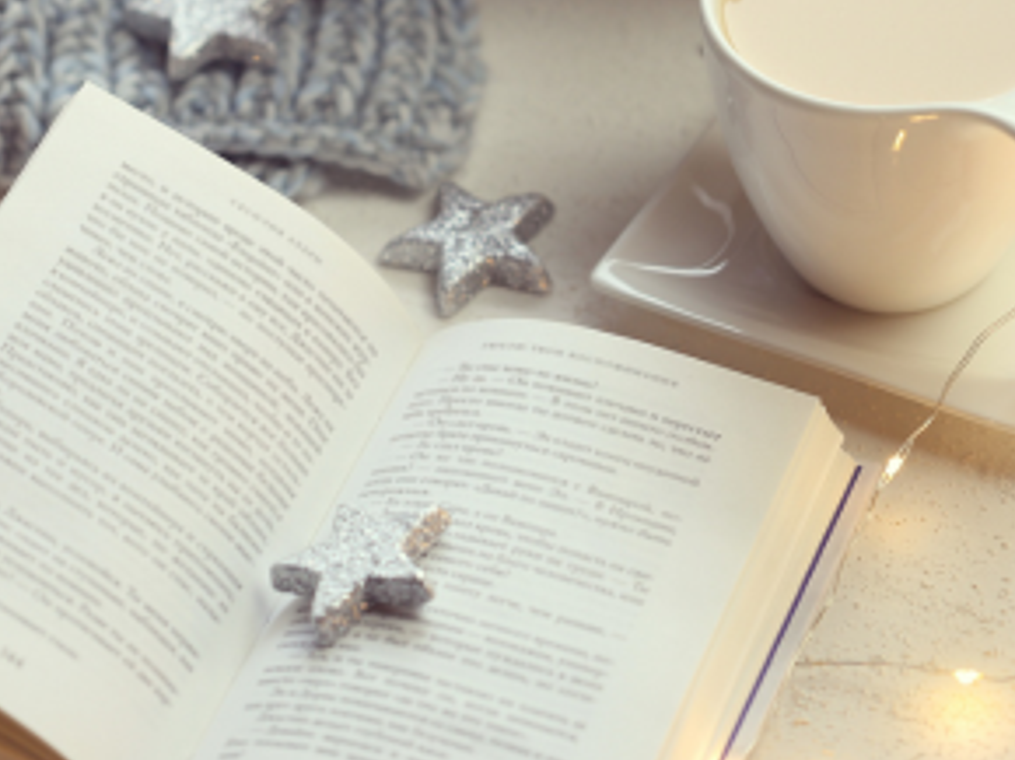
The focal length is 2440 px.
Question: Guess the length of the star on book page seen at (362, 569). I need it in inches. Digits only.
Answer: 1.7

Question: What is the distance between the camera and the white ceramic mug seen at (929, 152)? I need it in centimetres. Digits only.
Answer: 55.9

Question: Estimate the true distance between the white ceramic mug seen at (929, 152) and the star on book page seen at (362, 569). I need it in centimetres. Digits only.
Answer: 16.3

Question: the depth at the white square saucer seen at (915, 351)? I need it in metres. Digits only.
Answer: 0.619

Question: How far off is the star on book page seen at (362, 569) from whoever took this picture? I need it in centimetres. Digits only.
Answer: 56.8

